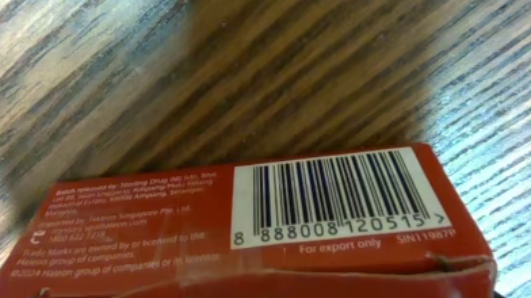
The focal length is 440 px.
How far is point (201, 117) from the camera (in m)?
0.079
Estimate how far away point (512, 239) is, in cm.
9.2
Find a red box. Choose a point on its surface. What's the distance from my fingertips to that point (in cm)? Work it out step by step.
Where the fingertips would meet: at (245, 277), depth: about 9.5 cm
Red box: at (312, 258), depth: about 6.0 cm
Forward = object depth - fingertip depth = 6.0 - 9.5 = -3.5 cm
Right of the fingertips: about 0.9 cm
Down from the fingertips: about -1.5 cm
Total distance = sqrt(forward^2 + right^2 + down^2) = sqrt((-3.5)^2 + 0.9^2 + (-1.5)^2) = 3.9 cm
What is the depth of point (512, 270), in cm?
9.7
